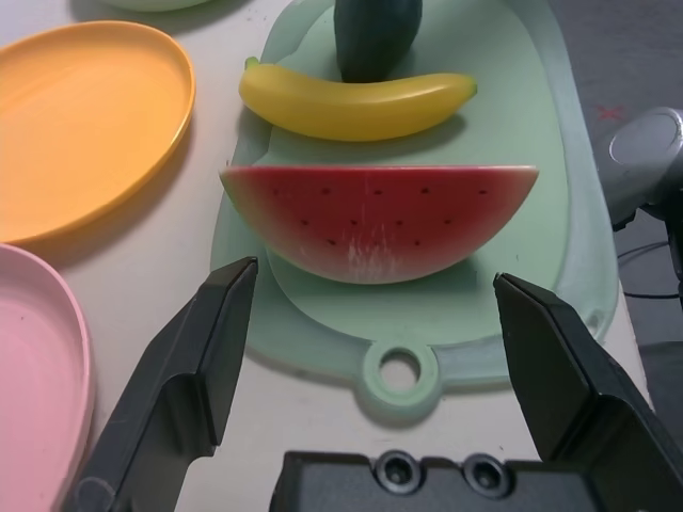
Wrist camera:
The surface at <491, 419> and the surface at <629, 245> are 112cm apart.
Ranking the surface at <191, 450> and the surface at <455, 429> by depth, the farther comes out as the surface at <455, 429>.
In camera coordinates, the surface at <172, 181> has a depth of 26cm.
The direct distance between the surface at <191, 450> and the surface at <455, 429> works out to 12cm.
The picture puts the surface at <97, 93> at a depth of 30cm.
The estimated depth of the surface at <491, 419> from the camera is 17cm.
